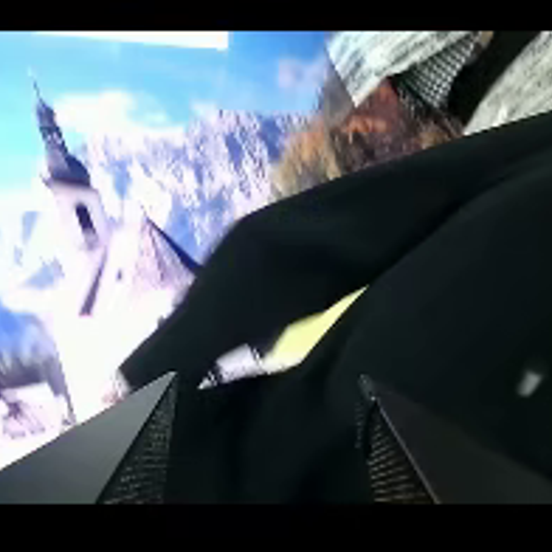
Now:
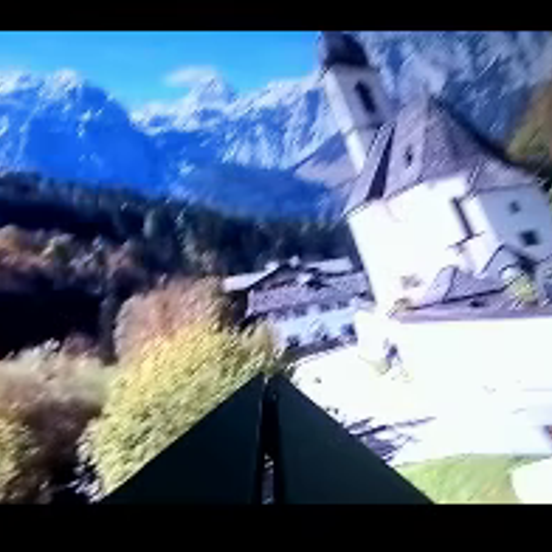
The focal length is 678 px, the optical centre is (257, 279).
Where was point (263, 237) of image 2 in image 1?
out of view
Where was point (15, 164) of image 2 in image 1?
out of view
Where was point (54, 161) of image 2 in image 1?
out of view
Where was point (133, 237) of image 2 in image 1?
out of view
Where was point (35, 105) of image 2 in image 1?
out of view
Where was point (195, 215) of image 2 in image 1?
out of view
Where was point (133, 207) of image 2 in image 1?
out of view
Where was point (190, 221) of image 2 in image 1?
out of view
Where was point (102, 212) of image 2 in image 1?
out of view
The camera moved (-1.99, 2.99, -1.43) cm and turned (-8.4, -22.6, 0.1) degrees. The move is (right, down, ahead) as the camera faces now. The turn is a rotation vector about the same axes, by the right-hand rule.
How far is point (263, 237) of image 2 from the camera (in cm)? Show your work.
Match in image 1: out of view, so can't triangulate
Depth ≈ 53.6 cm
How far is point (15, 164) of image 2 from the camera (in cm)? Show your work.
Match in image 1: out of view, so can't triangulate
Depth ≈ 51.9 cm
